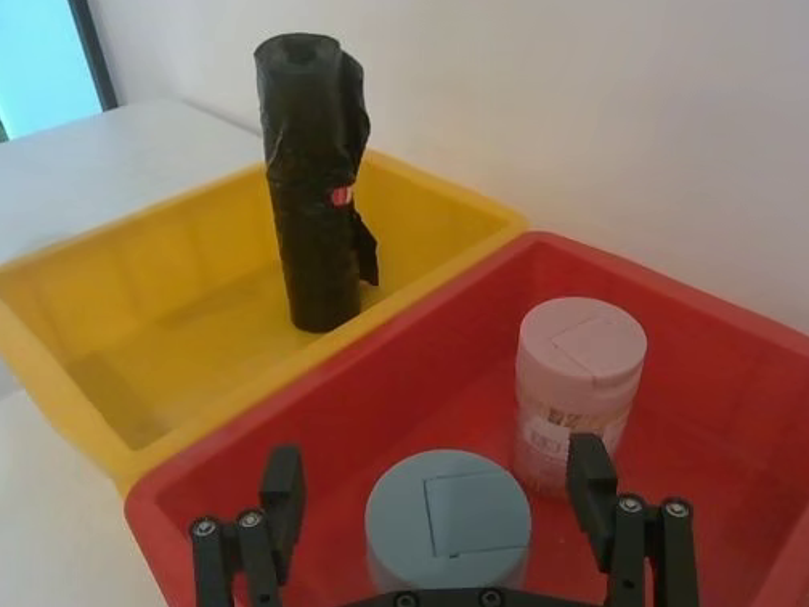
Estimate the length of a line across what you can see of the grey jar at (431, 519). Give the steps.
Physical size ≈ 4.8 cm
Endpoints: (365, 521), (530, 517)
Apparent size = √((530 − 365)² + (521 − 517)²) = 165 px
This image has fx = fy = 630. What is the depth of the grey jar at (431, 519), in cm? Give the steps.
Distance from the camera = focal length × physical size ÷ apparent size = 630 × 4.8 ÷ 165 = 18.3 cm
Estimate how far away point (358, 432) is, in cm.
27.7
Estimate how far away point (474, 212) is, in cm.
35.1
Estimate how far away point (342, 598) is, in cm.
24.9
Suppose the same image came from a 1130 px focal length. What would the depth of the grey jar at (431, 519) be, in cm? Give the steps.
Distance from the camera = focal length × physical size ÷ apparent size = 1130 × 4.8 ÷ 165 = 32.9 cm
